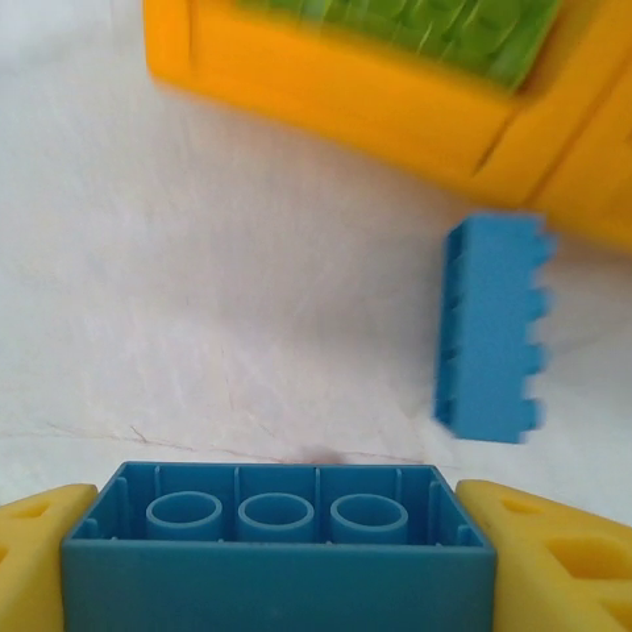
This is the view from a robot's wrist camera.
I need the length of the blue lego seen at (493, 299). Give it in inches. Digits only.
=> 2.5
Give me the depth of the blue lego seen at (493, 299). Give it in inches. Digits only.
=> 5.7
